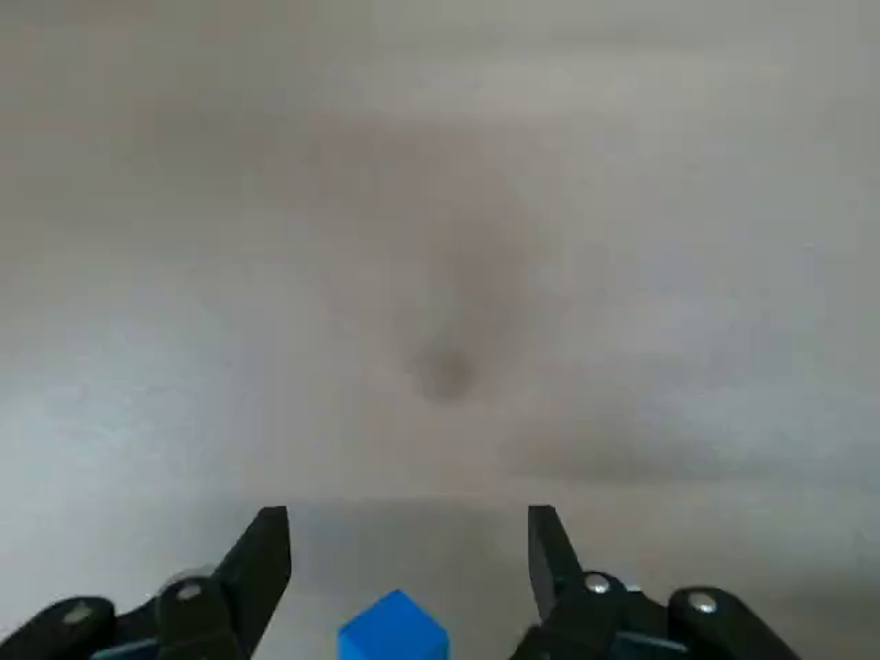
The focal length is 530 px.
Calculate the gripper-frame translation, excluding approach, that aligns the gripper with the small blue cube at x=392, y=631. Answer in a sentence.

Lining up the fingers on the small blue cube at x=392, y=631 means moving them 0.003m left and 0.014m down.

